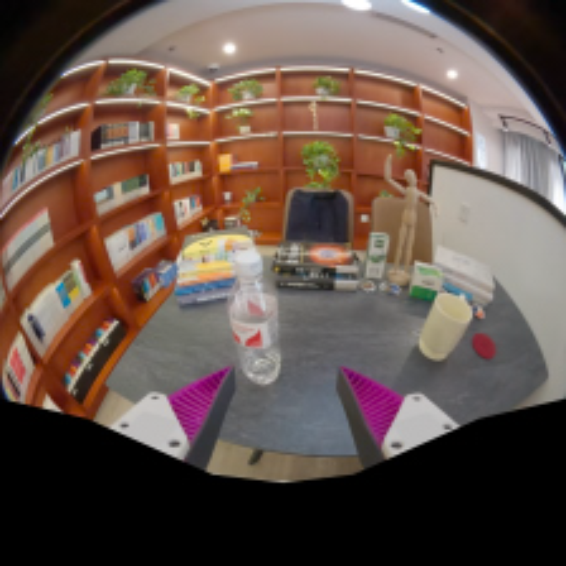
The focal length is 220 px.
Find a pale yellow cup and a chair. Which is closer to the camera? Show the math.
Pale yellow cup: pixel (445, 327), depth ≈ 30.3 cm
Chair: pixel (319, 218), depth ≈ 114.9 cm
Comparison: 30.3 < 114.9
Answer: pale yellow cup
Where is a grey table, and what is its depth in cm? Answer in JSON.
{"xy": [317, 380], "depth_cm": 34.8}
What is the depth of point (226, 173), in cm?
238.4
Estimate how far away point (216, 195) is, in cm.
255.8
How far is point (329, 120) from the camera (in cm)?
194.0
